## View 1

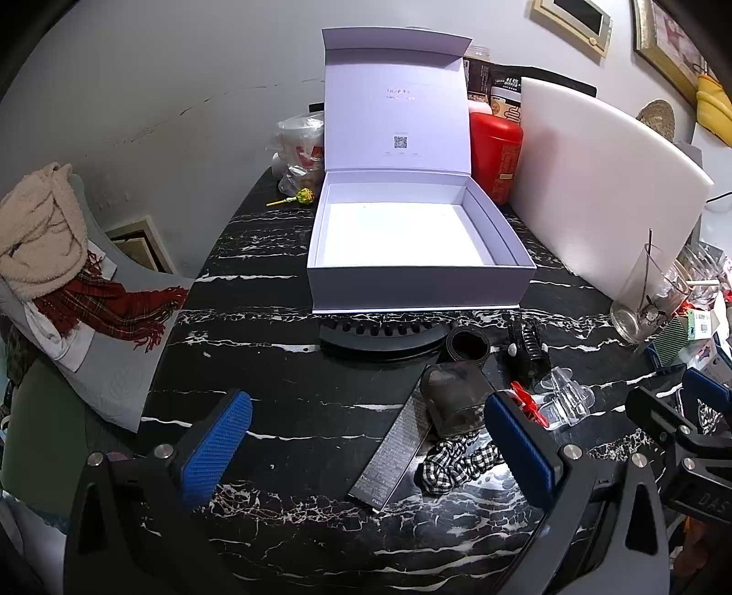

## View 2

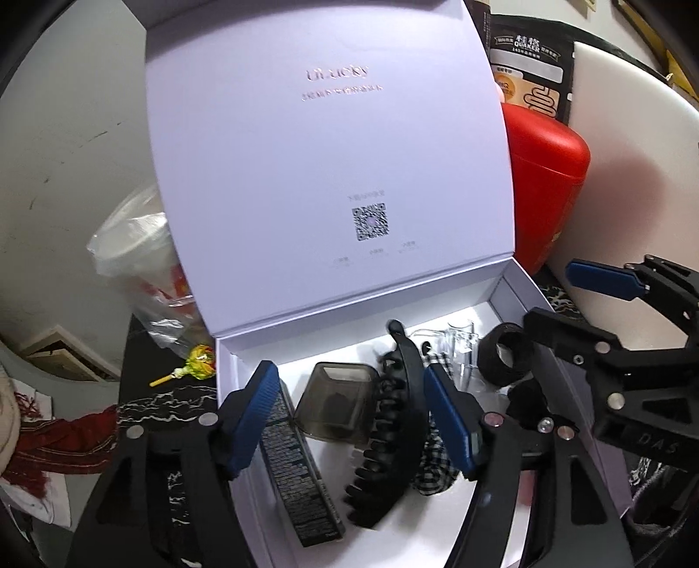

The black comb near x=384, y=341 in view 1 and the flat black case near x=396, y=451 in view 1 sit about 9.3 cm from each other.
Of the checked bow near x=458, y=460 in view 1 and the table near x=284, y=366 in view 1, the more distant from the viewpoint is the table.
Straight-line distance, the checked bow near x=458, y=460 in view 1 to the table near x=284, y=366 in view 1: 16.1 cm.
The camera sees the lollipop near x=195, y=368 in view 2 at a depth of 18.1 cm.
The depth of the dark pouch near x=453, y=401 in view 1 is 16.1 cm.
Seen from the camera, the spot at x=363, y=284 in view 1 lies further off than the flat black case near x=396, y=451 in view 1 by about 7.7 cm.
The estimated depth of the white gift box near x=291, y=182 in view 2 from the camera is 12.8 cm.
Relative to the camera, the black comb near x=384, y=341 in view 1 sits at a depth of 23.4 cm.
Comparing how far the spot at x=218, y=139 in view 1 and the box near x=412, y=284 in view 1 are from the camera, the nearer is the box near x=412, y=284 in view 1.
